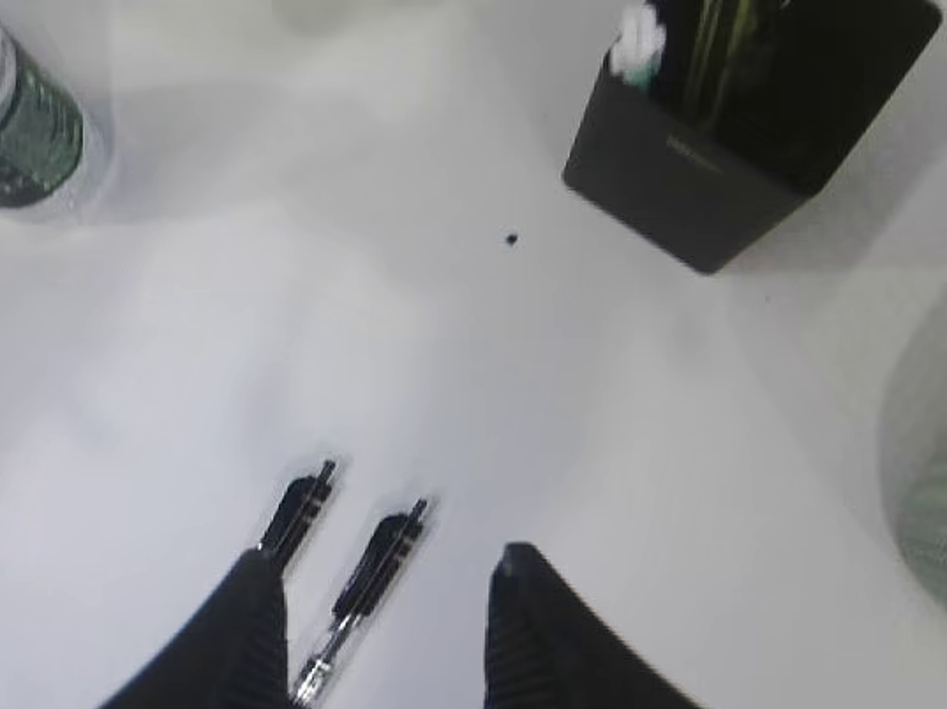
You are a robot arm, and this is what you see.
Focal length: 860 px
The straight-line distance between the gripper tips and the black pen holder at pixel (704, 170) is 20 cm.
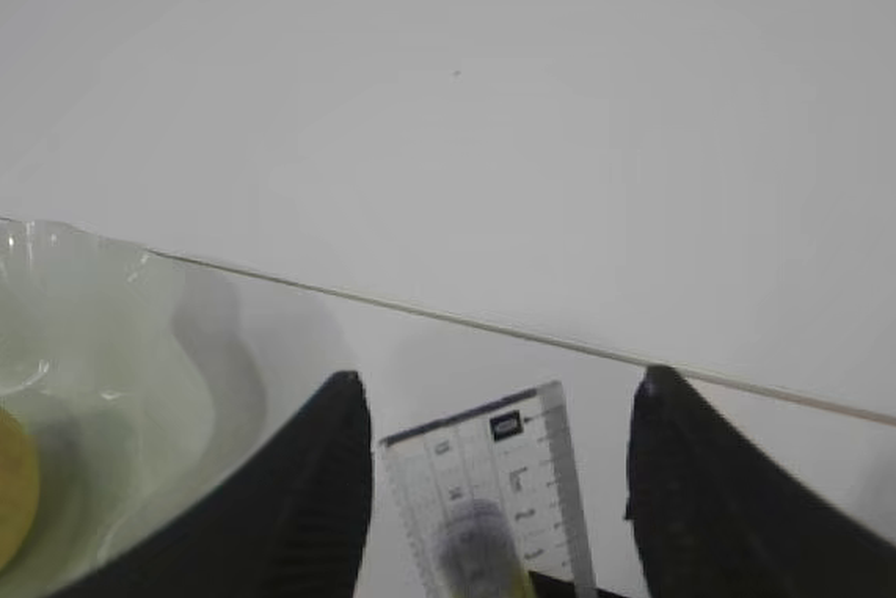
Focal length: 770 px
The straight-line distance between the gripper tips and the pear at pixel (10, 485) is 23 cm.
